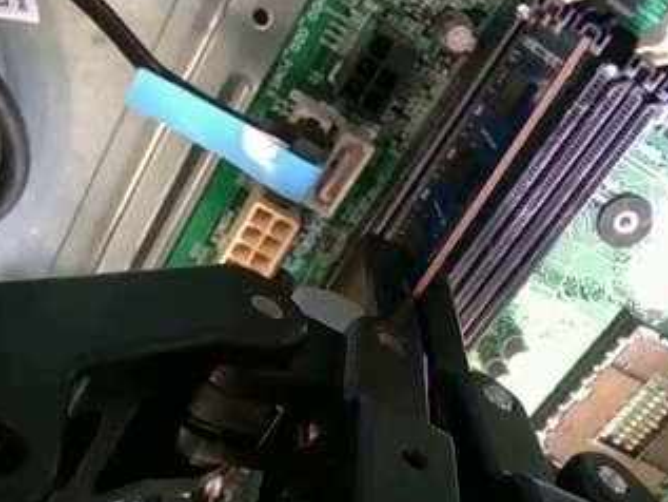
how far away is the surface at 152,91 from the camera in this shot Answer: around 14.7 centimeters
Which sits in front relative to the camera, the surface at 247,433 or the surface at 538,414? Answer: the surface at 247,433
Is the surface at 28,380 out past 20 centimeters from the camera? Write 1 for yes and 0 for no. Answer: 0
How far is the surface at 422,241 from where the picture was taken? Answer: around 17.0 centimeters
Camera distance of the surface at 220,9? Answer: around 17.1 centimeters
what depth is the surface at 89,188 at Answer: around 18.8 centimeters
